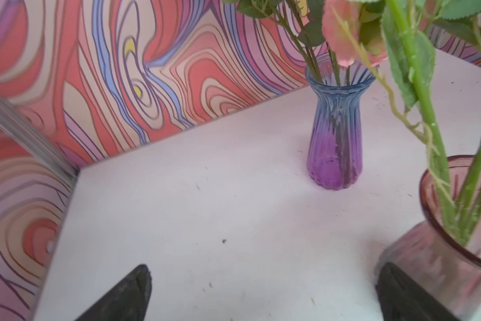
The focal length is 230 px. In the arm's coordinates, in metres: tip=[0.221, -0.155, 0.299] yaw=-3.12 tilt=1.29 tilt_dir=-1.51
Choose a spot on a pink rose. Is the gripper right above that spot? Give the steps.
Pink rose: pixel (347, 9)
Spot straight below the gripper: below the image
Offset right in the image ≈ 0.065 m
Offset up in the image ≈ 0.131 m
Image right, in the arm's axes = (cos(yaw), sin(yaw)) = (cos(-3.12), sin(-3.12)) = (-1.000, -0.022)
Image up, in the arm's axes = (-sin(yaw), cos(yaw)) = (0.022, -1.000)
Move = offset right × image right + offset up × image up = 0.065 × (-1.000, -0.022) + 0.131 × (0.022, -1.000) = (-0.062, -0.132) m
Target = tip + move = (0.221, -0.155) + (-0.062, -0.132) = (0.159, -0.287) m
Length of the move = √((-0.062)² + (-0.132)²) = 0.146 m
Lined up (within 0.02 m)? 0.146 ≥ 0.02, so no
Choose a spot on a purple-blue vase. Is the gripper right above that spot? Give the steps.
Purple-blue vase: pixel (336, 141)
Spot straight below the gripper: below the image
Offset right in the image ≈ 0.104 m
Offset up in the image ≈ 0.250 m
Image right, in the arm's axes = (cos(yaw), sin(yaw)) = (cos(-3.12), sin(-3.12)) = (-1.000, -0.022)
Image up, in the arm's axes = (-sin(yaw), cos(yaw)) = (0.022, -1.000)
Move = offset right × image right + offset up × image up = 0.104 × (-1.000, -0.022) + 0.250 × (0.022, -1.000) = (-0.098, -0.252) m
Target = tip + move = (0.221, -0.155) + (-0.098, -0.252) = (0.123, -0.407) m
Length of the move = √((-0.098)² + (-0.252)²) = 0.270 m
Lined up (within 0.02 m)? 0.270 ≥ 0.02, so no
